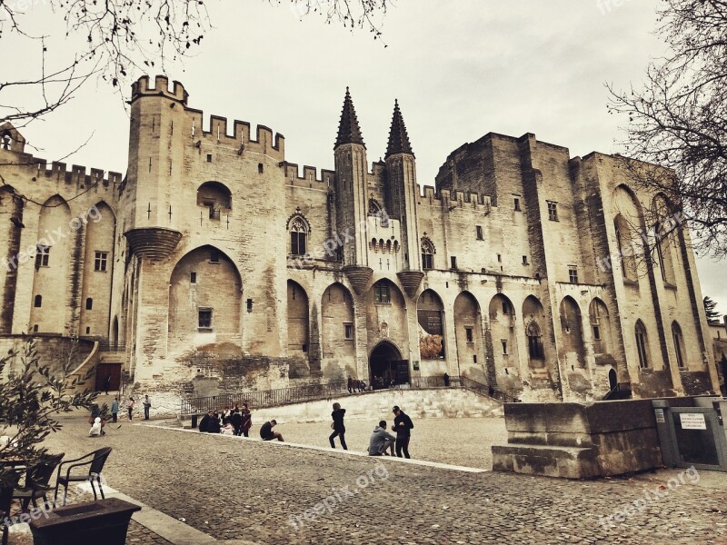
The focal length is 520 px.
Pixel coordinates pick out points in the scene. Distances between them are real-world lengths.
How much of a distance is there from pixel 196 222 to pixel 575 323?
97.2 feet

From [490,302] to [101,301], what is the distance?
26.2 meters

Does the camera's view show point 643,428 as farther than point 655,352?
No

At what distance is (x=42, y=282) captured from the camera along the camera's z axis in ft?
101

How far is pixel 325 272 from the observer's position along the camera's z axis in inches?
1244

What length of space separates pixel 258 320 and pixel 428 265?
14686 millimetres

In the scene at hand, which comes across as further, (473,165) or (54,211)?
(473,165)

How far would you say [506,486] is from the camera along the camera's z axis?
752 centimetres

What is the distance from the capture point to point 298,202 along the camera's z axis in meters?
34.1

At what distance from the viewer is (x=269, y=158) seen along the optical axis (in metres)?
30.9

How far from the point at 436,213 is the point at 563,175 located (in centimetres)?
1448

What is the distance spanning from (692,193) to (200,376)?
22.6 meters

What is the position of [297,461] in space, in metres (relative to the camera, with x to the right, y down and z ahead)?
(-1.31, 3.77, 10.30)

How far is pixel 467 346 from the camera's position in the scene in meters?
36.5

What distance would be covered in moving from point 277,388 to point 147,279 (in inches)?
340

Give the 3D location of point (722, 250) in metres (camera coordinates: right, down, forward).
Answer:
(6.82, -0.42, 9.84)

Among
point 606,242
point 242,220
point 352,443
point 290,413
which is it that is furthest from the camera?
point 606,242

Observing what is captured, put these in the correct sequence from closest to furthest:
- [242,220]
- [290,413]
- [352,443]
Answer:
[352,443]
[290,413]
[242,220]

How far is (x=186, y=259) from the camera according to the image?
89.8 ft

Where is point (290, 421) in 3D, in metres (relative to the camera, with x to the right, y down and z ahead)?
(-3.31, 6.72, 23.45)

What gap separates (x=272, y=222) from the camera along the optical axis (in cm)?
3002

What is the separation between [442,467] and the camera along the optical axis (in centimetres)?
923

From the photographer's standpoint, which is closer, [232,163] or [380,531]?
[380,531]
